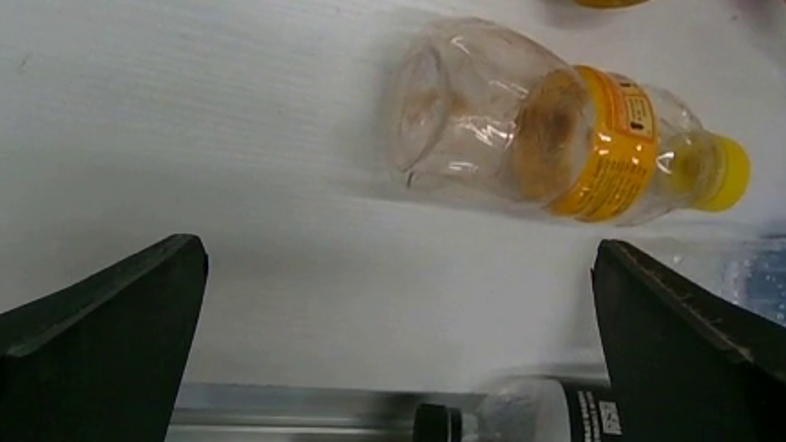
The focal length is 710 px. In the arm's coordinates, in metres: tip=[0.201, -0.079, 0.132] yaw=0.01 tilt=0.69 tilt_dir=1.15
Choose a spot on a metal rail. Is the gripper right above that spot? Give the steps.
Metal rail: at (272, 432)
Where the gripper would land: (301, 133)
Offset right in the picture ≈ -0.017 m
Offset up in the picture ≈ -0.131 m
Picture right, in the arm's axes = (cos(yaw), sin(yaw)) = (cos(0.01), sin(0.01)) = (1.000, 0.010)
Picture up, in the arm's axes = (-sin(yaw), cos(yaw)) = (-0.010, 1.000)
Move = offset right × picture right + offset up × picture up = -0.017 × (1.000, 0.010) + (-0.131) × (-0.010, 1.000) = (-0.016, -0.131) m
Target = tip + move = (0.201, -0.079) + (-0.016, -0.131) = (0.185, -0.210) m
Length of the move = √((-0.016)² + (-0.131)²) = 0.132 m
Lined up (within 0.02 m)? 0.132 ≥ 0.02, so no
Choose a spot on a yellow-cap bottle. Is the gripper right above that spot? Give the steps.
Yellow-cap bottle: at (562, 127)
Where the gripper would land: (301, 133)
Offset right in the picture ≈ 0.081 m
Offset up in the picture ≈ 0.006 m
Picture right, in the arm's axes = (cos(yaw), sin(yaw)) = (cos(0.01), sin(0.01)) = (1.000, 0.010)
Picture up, in the arm's axes = (-sin(yaw), cos(yaw)) = (-0.010, 1.000)
Move = offset right × picture right + offset up × picture up = 0.081 × (1.000, 0.010) + 0.006 × (-0.010, 1.000) = (0.081, 0.007) m
Target = tip + move = (0.201, -0.079) + (0.081, 0.007) = (0.282, -0.072) m
Length of the move = √(0.081² + 0.007²) = 0.081 m
Lined up (within 0.02 m)? 0.081 ≥ 0.02, so no
